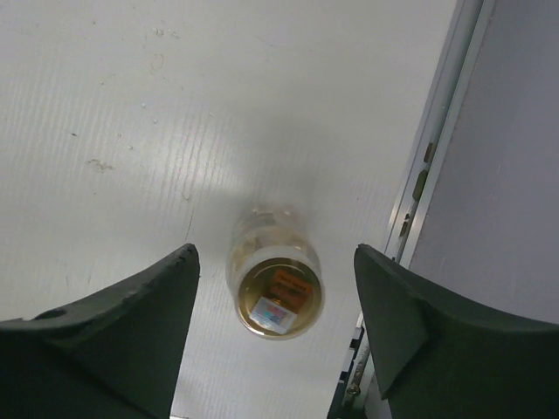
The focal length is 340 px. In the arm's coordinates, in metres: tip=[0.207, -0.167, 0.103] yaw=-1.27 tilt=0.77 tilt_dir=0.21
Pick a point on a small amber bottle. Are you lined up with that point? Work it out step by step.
Small amber bottle: at (274, 291)
Where the gripper would land if lowered vertically: (276, 249)
Offset right in the picture ~ -0.001 m
Offset up in the picture ~ -0.019 m
Picture right, in the arm's axes = (cos(yaw), sin(yaw)) = (cos(-1.27), sin(-1.27)) = (0.296, -0.955)
Picture up, in the arm's axes = (-sin(yaw), cos(yaw)) = (0.955, 0.296)
Move = offset right * picture right + offset up * picture up = -0.001 * (0.296, -0.955) + (-0.019) * (0.955, 0.296) = (-0.018, -0.005) m
Goal = tip + move = (0.207, -0.167) + (-0.018, -0.005) = (0.189, -0.172) m
Length of the move = sqrt((-0.018)**2 + (-0.005)**2) = 0.019 m
Lined up (within 0.02 m)? 0.019 < 0.02, so yes
